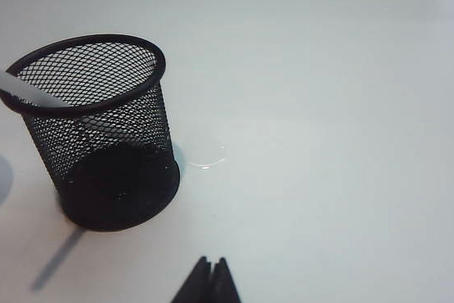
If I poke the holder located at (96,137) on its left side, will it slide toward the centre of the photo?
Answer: yes
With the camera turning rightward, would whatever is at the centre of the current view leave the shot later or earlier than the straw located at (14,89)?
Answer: later
